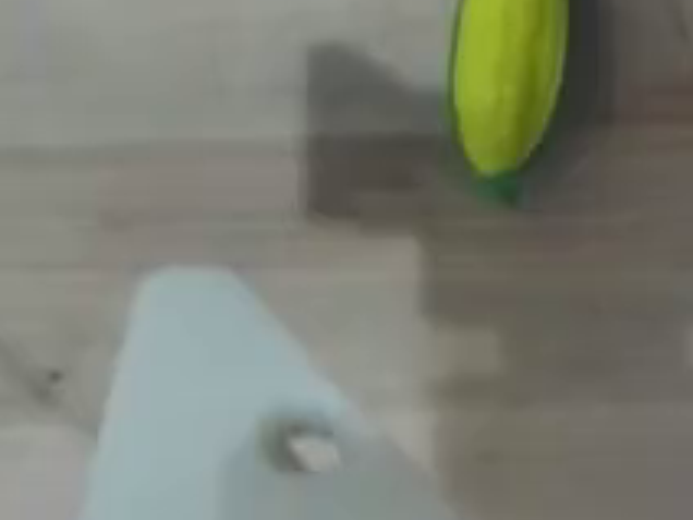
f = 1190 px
1. From this vantage point, how far off is pixel (671,397)? Reply in plain English.
0.389m from the camera.
2. depth check: pixel (67,436) beyond the vegetable seen at (514,31)? (yes/no)
yes
3. is pixel (482,155) closer than 0.2m to the camera
(yes/no)
no
4. So how far is pixel (632,374) from the vegetable seen at (514,31)? Reply in plain English.
Somewhere around 0.122m.
5. Camera-to-pixel (174,240) range? Reply in plain English.
Close to 0.396m.
6. From the camera, how far is pixel (632,374)? Reply in plain English.
That's 0.389m.
7. What depth would a depth sensor at the camera report for pixel (57,439)? Reply in plain English.
The depth is 0.407m.
